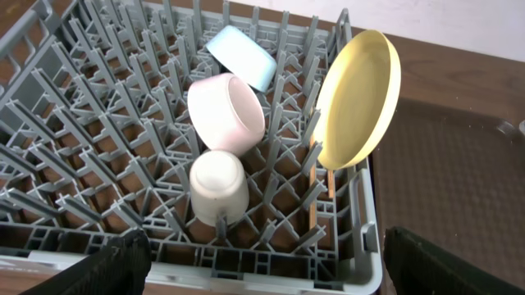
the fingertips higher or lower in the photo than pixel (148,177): lower
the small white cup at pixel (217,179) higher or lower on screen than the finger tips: higher
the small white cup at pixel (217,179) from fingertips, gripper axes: left: 4.8 cm, down: 8.0 cm, forward: 16.5 cm
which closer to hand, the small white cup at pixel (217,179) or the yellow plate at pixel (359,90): the small white cup
